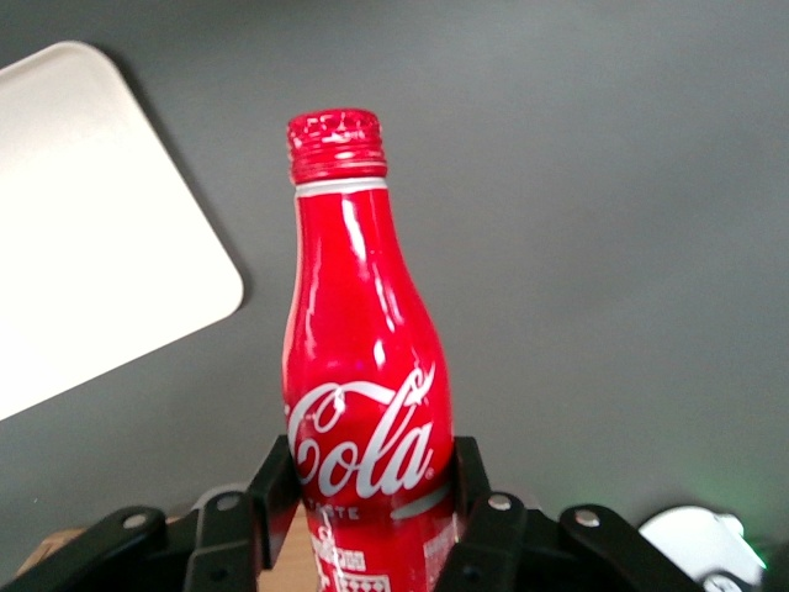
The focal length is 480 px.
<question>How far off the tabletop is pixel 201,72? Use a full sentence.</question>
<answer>Relative to the tabletop, the height of pixel 201,72 is 0.000m.</answer>
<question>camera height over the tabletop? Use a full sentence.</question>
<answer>The camera is 0.467m above the tabletop.</answer>
